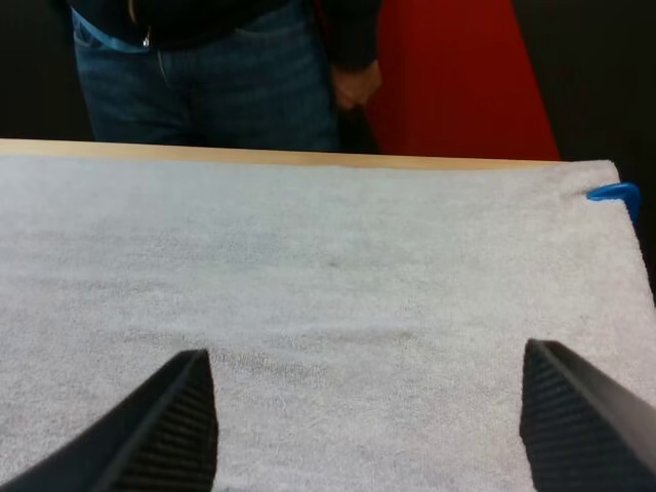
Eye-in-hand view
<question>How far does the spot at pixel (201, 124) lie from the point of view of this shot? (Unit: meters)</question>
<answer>0.930</answer>
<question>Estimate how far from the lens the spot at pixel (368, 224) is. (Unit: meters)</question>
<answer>0.679</answer>
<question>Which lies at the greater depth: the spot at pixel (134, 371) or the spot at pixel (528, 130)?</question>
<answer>spot at pixel (528, 130)</answer>
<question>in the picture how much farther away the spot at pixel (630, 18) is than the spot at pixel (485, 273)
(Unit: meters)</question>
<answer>0.468</answer>
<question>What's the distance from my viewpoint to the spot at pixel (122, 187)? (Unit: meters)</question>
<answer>0.779</answer>
